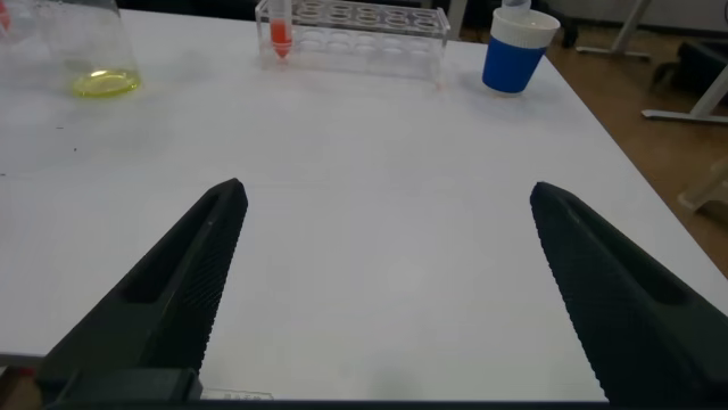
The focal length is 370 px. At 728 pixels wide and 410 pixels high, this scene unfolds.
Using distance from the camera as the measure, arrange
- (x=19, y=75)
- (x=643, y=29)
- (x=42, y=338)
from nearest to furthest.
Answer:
(x=42, y=338), (x=19, y=75), (x=643, y=29)

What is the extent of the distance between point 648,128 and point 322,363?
2352 mm

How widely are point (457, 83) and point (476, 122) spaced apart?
3.74 inches

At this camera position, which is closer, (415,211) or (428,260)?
(428,260)

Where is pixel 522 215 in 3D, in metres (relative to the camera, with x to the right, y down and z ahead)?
(0.143, 0.006, 0.327)

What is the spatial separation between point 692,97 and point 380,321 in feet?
9.652

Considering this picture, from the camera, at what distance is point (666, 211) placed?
13.74 inches

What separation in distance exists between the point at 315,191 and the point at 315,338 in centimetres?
13.6

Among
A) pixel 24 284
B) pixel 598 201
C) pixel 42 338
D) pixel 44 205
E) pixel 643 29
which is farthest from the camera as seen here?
pixel 643 29

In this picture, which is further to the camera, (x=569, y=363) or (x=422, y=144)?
(x=422, y=144)

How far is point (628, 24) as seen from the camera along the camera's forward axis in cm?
250.3

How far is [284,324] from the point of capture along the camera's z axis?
0.779 ft

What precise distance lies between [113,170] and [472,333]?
32.7 cm

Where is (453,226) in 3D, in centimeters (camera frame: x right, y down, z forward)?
(7.8, 1.4, 31.2)

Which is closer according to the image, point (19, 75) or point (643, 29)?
point (19, 75)

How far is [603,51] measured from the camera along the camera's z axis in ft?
8.625

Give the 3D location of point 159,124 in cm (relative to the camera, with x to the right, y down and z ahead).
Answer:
(-20.9, -8.7, 38.1)

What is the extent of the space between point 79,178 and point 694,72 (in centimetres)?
303.5

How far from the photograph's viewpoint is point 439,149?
15.27 inches

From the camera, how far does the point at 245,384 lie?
21.0 cm

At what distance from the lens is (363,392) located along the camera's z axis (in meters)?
0.212

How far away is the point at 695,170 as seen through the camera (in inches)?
66.03

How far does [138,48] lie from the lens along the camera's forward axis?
1.644 feet
